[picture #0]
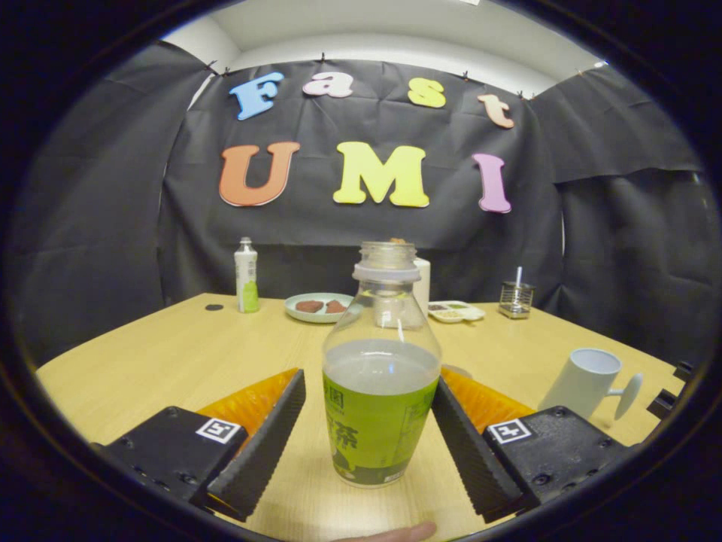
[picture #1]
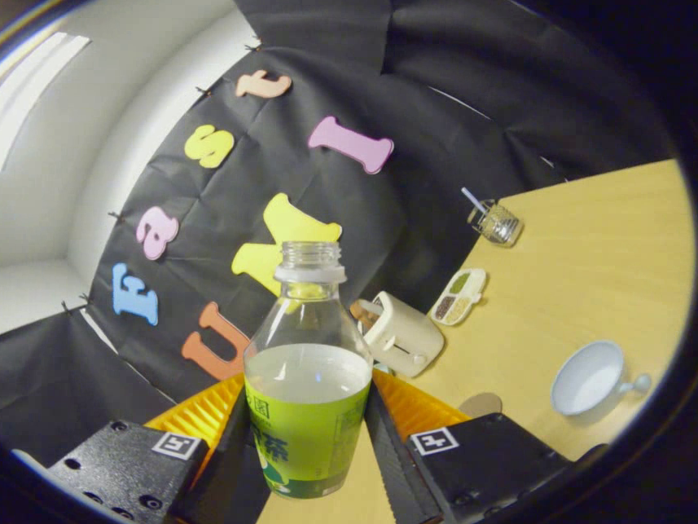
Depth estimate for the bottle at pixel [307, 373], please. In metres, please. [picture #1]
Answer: ~0.094 metres.
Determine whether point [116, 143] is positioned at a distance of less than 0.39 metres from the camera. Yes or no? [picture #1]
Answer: No.
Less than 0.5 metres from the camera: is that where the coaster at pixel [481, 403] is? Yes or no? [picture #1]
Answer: Yes.
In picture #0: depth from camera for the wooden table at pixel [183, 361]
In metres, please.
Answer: ~0.274 metres.
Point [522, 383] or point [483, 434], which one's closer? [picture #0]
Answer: Point [483, 434].
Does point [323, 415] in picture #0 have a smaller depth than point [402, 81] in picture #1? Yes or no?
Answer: Yes.
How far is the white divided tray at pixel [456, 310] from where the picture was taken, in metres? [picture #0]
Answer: ~0.616 metres.
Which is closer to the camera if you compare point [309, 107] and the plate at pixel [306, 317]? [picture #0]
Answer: The plate at pixel [306, 317].
